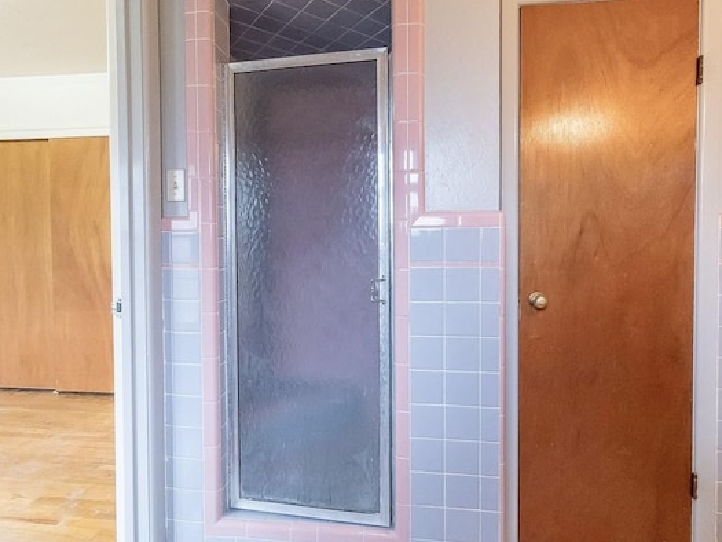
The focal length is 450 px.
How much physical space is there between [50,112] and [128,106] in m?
2.29

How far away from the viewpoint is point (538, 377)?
5.06ft

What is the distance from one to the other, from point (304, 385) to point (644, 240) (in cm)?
126

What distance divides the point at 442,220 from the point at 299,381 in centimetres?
76

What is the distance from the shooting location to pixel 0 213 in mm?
3283

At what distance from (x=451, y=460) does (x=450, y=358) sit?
0.32m

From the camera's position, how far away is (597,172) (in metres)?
1.48

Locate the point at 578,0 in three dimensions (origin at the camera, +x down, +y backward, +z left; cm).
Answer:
(-89, -145, -72)

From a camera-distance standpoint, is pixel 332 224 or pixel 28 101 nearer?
pixel 332 224

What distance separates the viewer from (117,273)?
4.72 feet

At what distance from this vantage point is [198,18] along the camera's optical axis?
1.48 meters

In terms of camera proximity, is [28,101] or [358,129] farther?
[28,101]

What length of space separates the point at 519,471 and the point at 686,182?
1.12m

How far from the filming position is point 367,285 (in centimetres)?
153

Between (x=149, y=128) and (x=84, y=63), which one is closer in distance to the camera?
(x=149, y=128)

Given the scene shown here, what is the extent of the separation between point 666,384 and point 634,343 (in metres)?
0.17

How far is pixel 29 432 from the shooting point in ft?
8.72

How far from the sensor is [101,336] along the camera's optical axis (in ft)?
10.6

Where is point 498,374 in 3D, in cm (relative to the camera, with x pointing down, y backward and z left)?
(32, -138, -42)

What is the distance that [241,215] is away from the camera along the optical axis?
5.25 ft

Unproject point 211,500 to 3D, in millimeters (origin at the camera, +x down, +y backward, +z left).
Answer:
(773, -1548, 506)
